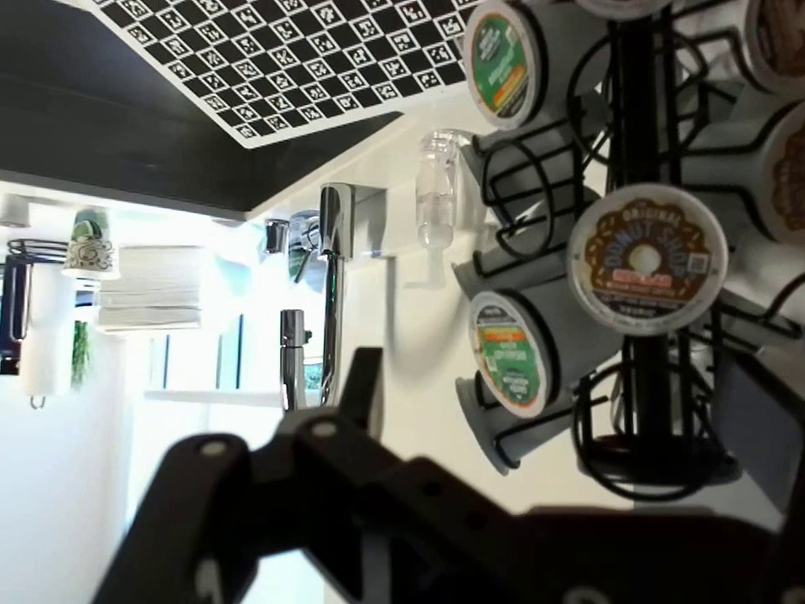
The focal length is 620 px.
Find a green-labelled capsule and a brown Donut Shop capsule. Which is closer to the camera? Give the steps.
Green-labelled capsule: at (509, 356), depth ≈ 23.8 cm
Brown Donut Shop capsule: at (648, 259), depth ≈ 20.3 cm
Depths: 20.3 < 23.8
Answer: brown Donut Shop capsule
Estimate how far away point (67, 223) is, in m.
1.16
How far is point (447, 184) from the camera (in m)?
0.76
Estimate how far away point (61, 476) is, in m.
2.54
